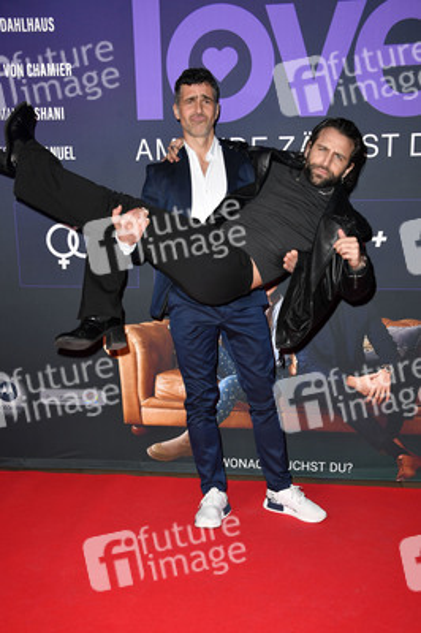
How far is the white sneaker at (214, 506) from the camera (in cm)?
283.0
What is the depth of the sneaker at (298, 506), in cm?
287.4
